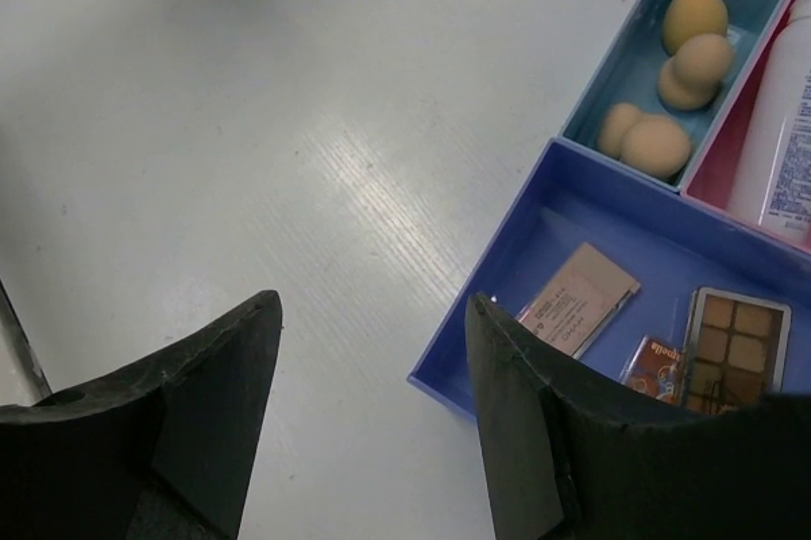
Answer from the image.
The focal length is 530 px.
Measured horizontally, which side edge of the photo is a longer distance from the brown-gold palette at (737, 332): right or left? left
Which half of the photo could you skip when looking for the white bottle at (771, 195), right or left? left
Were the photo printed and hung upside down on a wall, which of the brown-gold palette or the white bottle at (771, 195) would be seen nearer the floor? the white bottle
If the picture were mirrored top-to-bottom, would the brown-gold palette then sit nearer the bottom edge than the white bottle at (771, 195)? no
